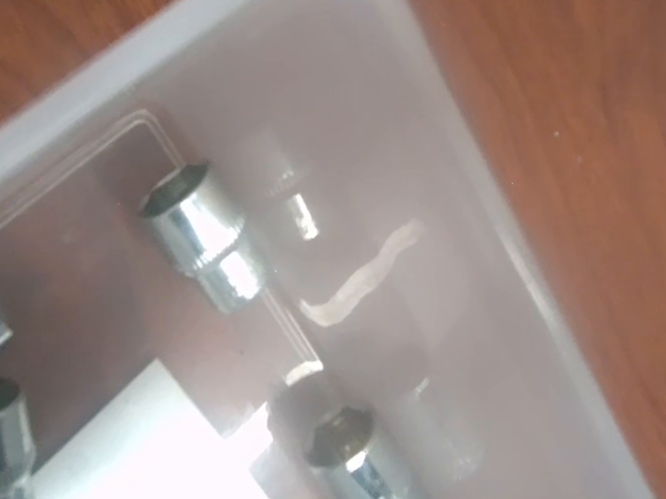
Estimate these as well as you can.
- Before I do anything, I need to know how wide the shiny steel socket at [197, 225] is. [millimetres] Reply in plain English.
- The span of the shiny steel socket at [197, 225] from edge to edge is 15 mm.
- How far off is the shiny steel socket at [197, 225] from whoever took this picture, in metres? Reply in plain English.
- The shiny steel socket at [197, 225] lies at roughly 0.124 m from the camera.
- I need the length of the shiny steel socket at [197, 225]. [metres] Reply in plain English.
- The estimate for the length of the shiny steel socket at [197, 225] is 0.028 m.
